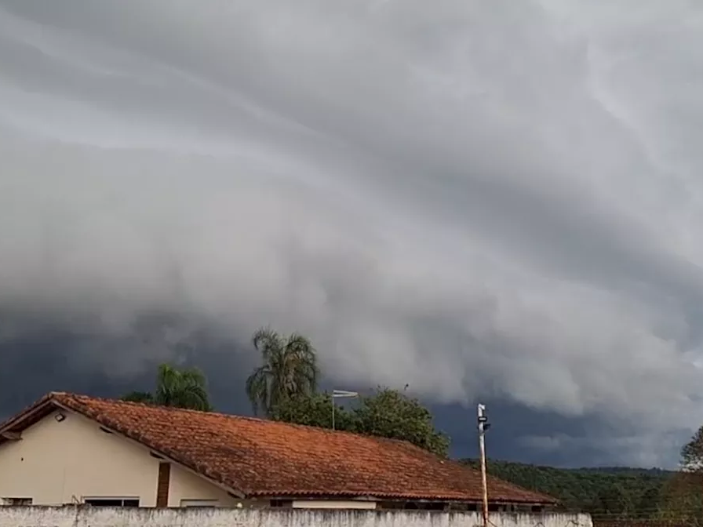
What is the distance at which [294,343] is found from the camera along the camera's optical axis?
49315 millimetres

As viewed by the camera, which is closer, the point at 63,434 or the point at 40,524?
the point at 40,524

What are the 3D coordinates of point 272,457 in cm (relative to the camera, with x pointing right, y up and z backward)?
(-212, -526, -2249)

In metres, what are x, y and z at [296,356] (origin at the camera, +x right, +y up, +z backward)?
(-3.21, -5.52, -49.21)

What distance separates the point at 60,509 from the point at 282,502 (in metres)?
7.19

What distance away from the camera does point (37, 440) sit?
22.7 m

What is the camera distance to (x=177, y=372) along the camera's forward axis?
135 feet

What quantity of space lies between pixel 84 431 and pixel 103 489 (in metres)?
1.68

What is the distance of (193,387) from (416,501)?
64.5 feet

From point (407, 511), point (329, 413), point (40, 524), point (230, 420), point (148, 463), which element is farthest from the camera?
point (329, 413)

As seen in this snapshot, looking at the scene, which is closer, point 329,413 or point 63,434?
point 63,434

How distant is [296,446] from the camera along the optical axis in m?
25.0

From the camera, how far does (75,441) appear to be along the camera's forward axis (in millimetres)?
21875

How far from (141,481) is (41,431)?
4061 mm

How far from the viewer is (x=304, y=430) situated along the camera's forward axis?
1102 inches

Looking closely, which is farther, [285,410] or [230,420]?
[285,410]

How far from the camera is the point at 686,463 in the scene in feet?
141

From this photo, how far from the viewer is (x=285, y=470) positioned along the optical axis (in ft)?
70.5

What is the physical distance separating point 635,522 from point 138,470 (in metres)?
16.8

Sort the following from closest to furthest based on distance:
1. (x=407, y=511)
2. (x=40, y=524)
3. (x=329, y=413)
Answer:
(x=40, y=524) → (x=407, y=511) → (x=329, y=413)

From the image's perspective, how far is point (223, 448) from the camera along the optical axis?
2157cm

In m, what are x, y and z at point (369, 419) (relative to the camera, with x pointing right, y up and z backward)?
(0.89, -7.46, -39.49)

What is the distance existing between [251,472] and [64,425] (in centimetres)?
567
